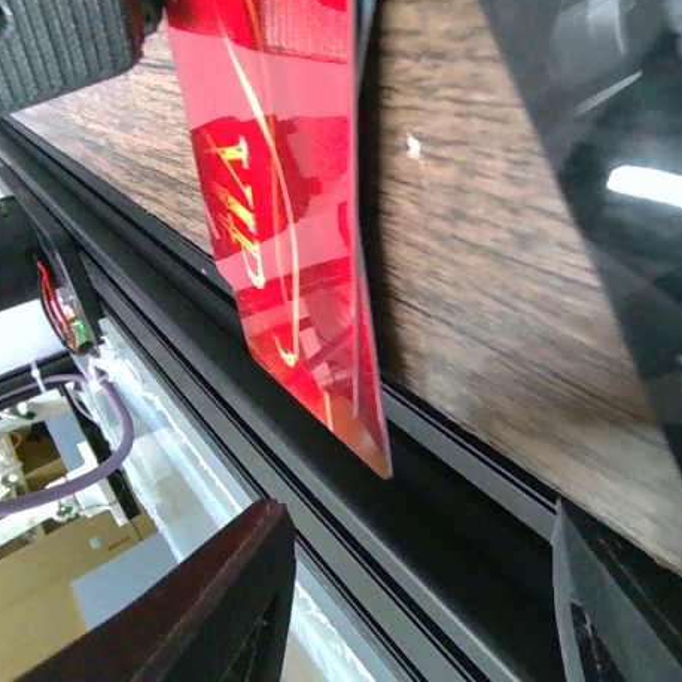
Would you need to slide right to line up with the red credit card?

no

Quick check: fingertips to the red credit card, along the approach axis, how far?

Around 9 millimeters forward.

